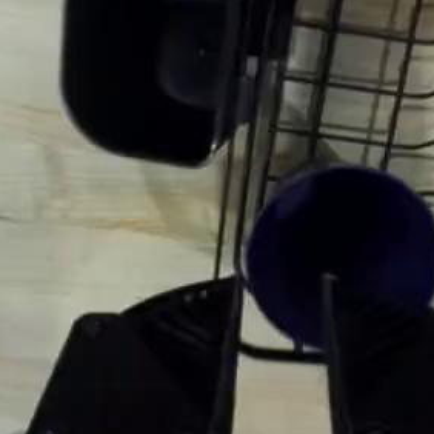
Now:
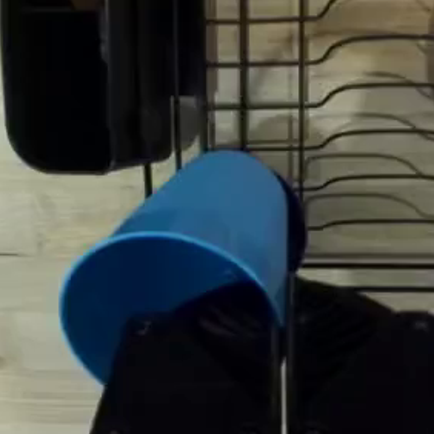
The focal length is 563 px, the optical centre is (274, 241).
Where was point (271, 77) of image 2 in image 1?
[363, 48]
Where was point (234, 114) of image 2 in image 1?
[311, 88]
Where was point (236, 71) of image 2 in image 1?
[321, 34]
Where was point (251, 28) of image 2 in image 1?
out of view
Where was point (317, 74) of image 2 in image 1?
[421, 56]
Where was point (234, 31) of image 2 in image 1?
out of view
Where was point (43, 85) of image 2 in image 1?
[110, 25]
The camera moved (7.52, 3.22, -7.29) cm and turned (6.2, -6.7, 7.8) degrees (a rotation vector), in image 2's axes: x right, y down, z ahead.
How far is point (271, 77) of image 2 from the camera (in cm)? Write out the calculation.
Match in image 1: (363, 48)
Lens distortion: small
With the camera's turn undone = (363, 48) rotated by (-6.2, 6.7, -7.8) degrees = (405, 96)
Shift in x = 405 − 271 = 134 px
Pixels from centre = 405 − 274 = 131 px
Depth = (focal length × move right − pixels from centre × move ahead) ÷ shift = (563 × 7.52 − 131 × (-7.29)) ÷ 134 = (4233.76 − (-954.99)) ÷ 134 = 5188.75 ÷ 134 = 38.7 cm
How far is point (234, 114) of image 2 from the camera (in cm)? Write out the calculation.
Match in image 1: (311, 88)
Lens distortion: small
With the camera's turn undone = (311, 88) rotated by (-6.2, 6.7, -7.8) degrees = (359, 142)
Shift in x = 359 − 234 = 125 px
Pixels from centre = 359 − 274 = 85 px
Depth = (focal length × move right − pixels from centre × move ahead) ÷ shift = (563 × 7.52 − 85 × (-7.29)) ÷ 125 = (4233.76 − (-619.65)) ÷ 125 = 4853.41 ÷ 125 = 38.8 cm
